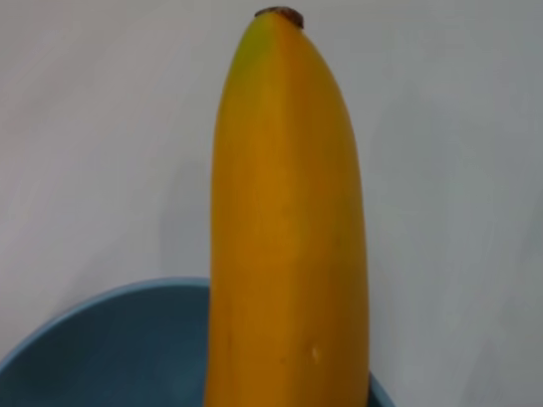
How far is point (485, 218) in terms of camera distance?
0.823ft

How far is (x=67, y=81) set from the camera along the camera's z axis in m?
0.34

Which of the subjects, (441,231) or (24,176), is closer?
(441,231)

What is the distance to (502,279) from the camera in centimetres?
23.7

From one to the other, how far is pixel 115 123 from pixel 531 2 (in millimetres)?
217

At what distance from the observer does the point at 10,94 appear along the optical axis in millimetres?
338

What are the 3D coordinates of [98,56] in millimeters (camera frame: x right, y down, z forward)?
(-98, -83, 340)

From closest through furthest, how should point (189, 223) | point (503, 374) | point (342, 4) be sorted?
point (503, 374), point (189, 223), point (342, 4)

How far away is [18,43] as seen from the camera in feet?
1.17

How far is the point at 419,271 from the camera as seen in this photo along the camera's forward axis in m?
0.24

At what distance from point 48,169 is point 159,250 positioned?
0.268ft

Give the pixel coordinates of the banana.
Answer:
(289, 255)

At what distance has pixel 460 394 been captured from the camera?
0.22m

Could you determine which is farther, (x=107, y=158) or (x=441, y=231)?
(x=107, y=158)

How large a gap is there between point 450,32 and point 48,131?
212 millimetres

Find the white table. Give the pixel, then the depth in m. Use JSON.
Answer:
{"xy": [56, 115], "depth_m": 0.324}

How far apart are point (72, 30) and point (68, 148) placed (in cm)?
8.6

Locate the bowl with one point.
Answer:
(86, 374)

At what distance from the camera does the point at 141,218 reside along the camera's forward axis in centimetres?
28.2

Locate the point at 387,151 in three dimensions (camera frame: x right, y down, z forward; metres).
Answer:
(0.052, -0.024, 0.275)
